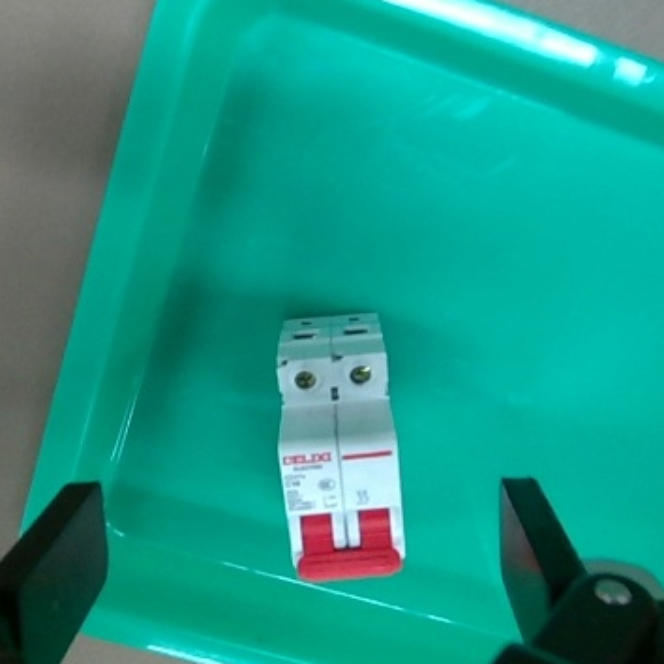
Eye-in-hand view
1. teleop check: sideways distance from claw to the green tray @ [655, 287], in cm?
right by 12.6 centimeters
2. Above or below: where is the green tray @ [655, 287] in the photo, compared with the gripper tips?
above
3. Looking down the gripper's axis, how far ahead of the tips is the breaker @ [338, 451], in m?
0.051 meters
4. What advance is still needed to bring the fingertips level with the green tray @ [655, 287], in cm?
10.9 centimeters
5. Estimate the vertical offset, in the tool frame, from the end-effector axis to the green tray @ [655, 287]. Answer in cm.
up by 2.7 centimeters
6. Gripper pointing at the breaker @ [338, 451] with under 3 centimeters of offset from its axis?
yep
